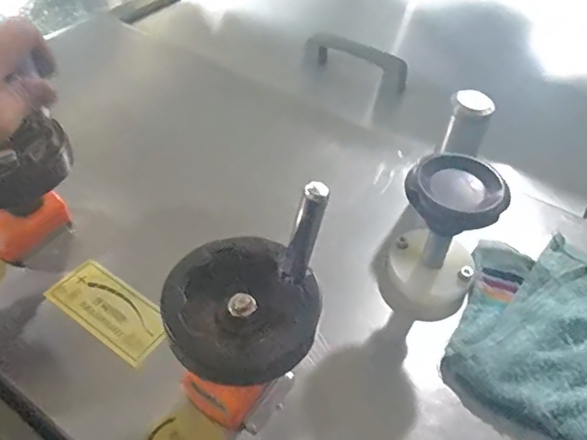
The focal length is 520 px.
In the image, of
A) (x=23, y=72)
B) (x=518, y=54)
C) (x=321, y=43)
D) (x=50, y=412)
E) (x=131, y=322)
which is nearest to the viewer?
(x=23, y=72)

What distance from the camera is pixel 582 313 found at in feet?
1.382

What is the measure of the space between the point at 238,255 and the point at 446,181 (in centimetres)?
16.7

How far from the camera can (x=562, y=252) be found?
1.565 feet

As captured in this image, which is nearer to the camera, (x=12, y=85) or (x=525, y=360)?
(x=12, y=85)

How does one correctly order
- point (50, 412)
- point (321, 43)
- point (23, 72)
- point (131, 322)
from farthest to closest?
point (321, 43)
point (131, 322)
point (50, 412)
point (23, 72)

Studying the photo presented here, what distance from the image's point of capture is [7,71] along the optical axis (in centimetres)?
32.6

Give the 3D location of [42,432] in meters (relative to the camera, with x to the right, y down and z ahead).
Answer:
(-0.177, 0.150, 0.367)

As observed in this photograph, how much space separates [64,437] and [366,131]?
1.373 ft

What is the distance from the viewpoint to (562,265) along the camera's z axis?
1.522 ft

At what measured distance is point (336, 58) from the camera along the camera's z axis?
714mm

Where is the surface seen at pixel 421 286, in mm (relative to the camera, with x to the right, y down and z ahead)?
(107, 56, 438)

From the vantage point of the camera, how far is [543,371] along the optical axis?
387mm

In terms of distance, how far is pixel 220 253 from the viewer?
13.68 inches

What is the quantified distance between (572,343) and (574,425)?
0.217 feet

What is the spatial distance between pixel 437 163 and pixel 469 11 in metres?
0.658

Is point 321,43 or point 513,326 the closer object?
point 513,326

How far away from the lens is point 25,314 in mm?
415

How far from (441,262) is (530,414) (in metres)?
0.134

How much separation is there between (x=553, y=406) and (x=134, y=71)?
709 mm

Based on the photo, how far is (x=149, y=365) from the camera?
39.2 centimetres

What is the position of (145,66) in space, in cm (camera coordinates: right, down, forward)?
(-22.9, -23.7, 80.4)

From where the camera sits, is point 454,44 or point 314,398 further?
point 454,44
